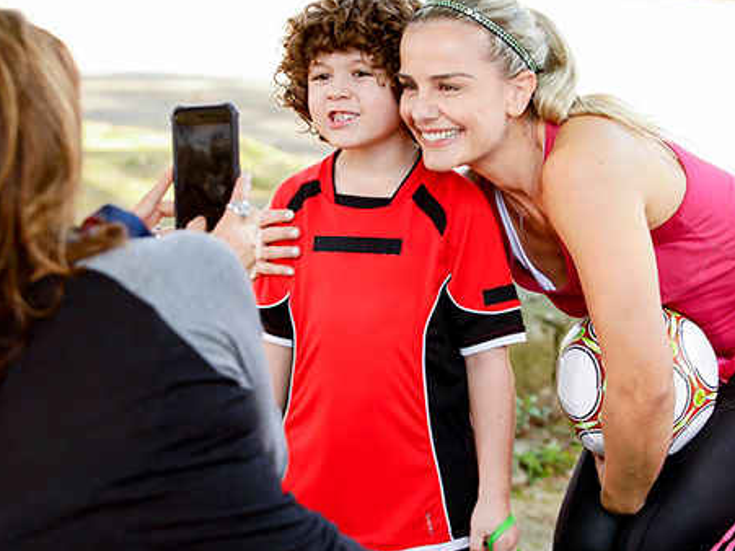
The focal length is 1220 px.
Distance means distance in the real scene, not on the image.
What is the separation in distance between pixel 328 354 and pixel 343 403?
11 centimetres

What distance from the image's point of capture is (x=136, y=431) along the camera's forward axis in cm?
162

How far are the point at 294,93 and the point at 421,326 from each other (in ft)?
2.19

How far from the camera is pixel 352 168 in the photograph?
2730 mm

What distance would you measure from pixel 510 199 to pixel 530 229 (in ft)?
0.27

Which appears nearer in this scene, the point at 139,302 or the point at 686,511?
the point at 139,302

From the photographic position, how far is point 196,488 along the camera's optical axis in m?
1.65

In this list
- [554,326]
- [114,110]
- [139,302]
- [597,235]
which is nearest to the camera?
[139,302]

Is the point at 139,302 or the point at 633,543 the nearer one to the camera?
the point at 139,302

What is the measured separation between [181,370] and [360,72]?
1.21m

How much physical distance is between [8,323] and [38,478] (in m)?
0.21

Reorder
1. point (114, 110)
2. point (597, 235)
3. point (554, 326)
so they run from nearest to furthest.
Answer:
1. point (597, 235)
2. point (554, 326)
3. point (114, 110)

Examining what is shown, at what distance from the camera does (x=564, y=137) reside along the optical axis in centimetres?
254

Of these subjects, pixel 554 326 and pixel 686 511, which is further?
pixel 554 326

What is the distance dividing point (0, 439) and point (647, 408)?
4.36 feet

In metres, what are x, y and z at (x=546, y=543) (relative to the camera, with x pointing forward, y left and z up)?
(3.97, -0.58, -0.86)

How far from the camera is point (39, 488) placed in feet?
5.36

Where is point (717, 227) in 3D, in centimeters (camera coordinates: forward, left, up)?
(267, -76, 10)

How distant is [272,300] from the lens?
2704mm

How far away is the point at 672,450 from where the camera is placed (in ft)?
8.71

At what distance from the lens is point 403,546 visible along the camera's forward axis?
2.62 metres

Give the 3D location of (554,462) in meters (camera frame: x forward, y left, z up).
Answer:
(4.42, -0.67, -0.67)

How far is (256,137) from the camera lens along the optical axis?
8115 millimetres
